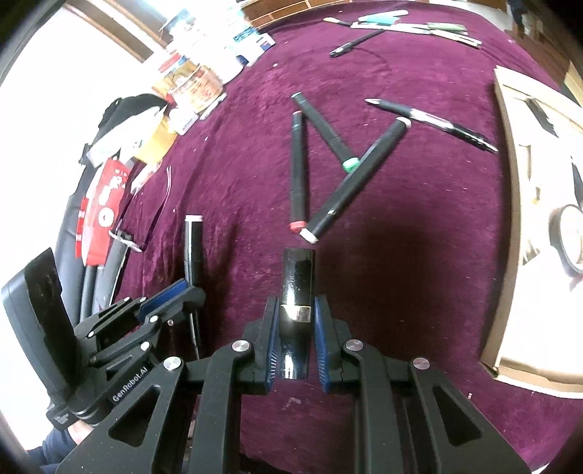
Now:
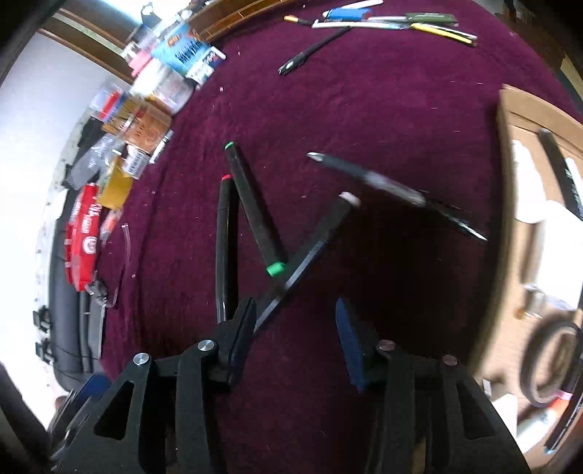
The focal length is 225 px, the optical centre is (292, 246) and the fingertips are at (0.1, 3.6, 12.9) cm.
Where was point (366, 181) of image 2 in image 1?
[412, 115]
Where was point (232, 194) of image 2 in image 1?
[303, 123]
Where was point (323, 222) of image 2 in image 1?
[388, 132]
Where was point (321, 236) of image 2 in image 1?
[388, 140]
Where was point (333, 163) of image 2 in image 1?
[387, 104]
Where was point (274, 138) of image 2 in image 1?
[335, 92]
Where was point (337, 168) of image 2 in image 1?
[390, 107]
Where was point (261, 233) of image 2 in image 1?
[336, 141]
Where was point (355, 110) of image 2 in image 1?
[397, 80]
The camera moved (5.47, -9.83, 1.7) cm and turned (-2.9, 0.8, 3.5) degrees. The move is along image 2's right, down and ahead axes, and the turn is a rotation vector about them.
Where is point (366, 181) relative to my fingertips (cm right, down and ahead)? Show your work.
Match in image 1: (412, 115)
Lens distortion: too large to triangulate
Depth by eye ≈ 14.6 cm
Right of the camera ≈ 5.1 cm
Down from the camera ≈ -4.6 cm
Offset = (right, down, depth) − fingertips = (5.1, -4.6, 14.6) − (0.1, 3.6, 12.9) = (5.0, -8.2, 1.7) cm
Would the fingertips close on that exact spot? no
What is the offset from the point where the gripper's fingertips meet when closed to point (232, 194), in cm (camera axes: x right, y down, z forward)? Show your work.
Match in image 1: (303, 123)
Lens distortion: too large to triangulate
Depth by eye ≈ 19.5 cm
Right of the camera ≈ -5.5 cm
Down from the camera ≈ -4.8 cm
Offset = (right, down, depth) − fingertips = (-5.5, -4.8, 19.5) − (0.1, 3.6, 12.9) = (-5.6, -8.4, 6.6) cm
Would the fingertips close on that exact spot? no
